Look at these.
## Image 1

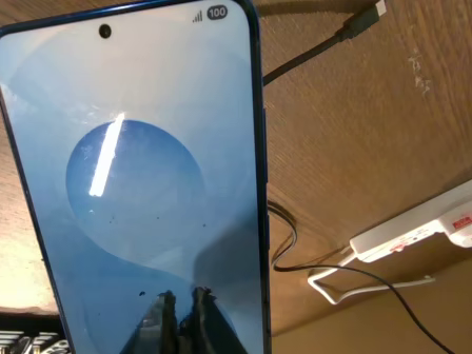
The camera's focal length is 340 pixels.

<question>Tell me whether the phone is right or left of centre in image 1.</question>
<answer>left</answer>
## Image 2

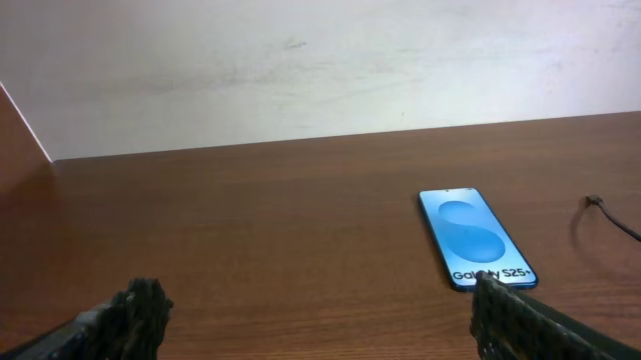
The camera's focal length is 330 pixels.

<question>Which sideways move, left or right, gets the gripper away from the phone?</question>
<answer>left</answer>
